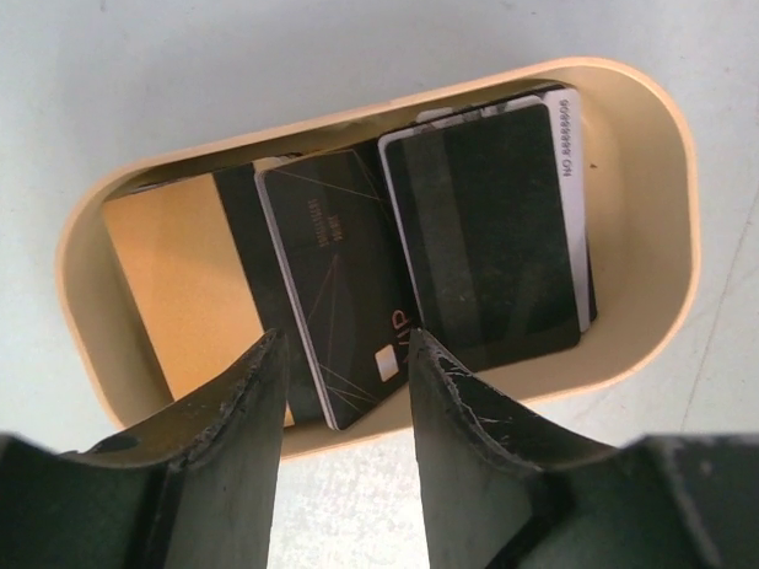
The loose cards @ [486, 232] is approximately 6.3 centimetres in width.
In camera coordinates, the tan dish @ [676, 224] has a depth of 16.0 centimetres.
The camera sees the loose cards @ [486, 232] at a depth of 17.5 centimetres.
